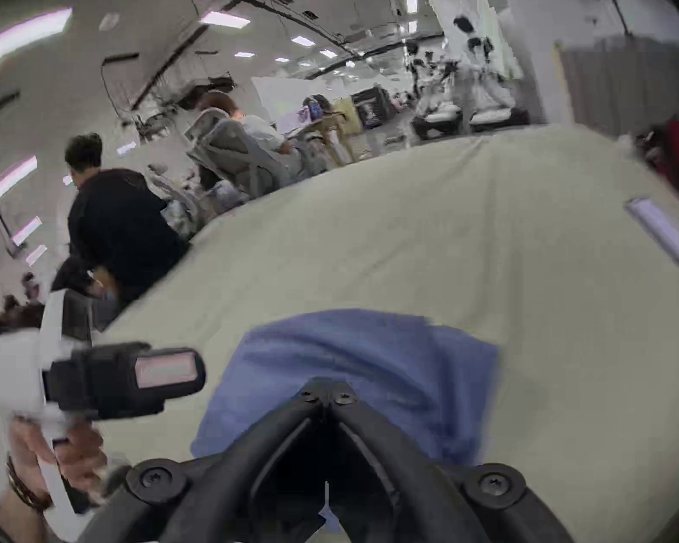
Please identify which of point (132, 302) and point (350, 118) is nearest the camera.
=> It looks like point (132, 302) is nearer.
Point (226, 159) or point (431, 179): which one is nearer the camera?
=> Point (431, 179) is in front.
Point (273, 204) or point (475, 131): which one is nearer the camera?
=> Point (273, 204) is closer.
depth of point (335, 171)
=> It's roughly 100.6cm from the lens.
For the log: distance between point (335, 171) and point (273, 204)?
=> Just about 30.3cm.
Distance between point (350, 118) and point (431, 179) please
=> 659.2cm or so.
